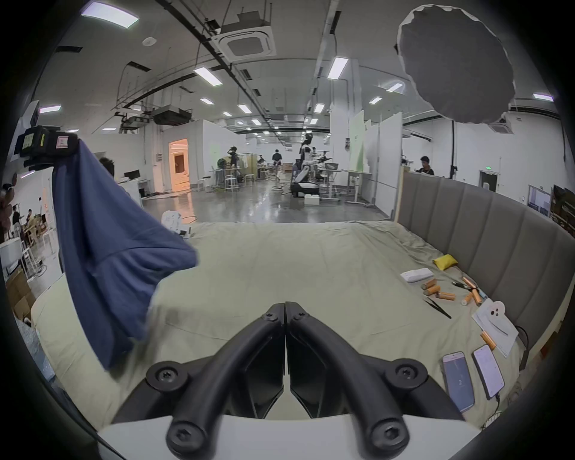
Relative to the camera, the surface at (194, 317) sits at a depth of 1.2 feet.
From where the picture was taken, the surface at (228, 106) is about 18.5 feet away.
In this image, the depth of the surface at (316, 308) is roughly 1.4 feet.
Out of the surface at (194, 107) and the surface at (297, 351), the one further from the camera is the surface at (194, 107).
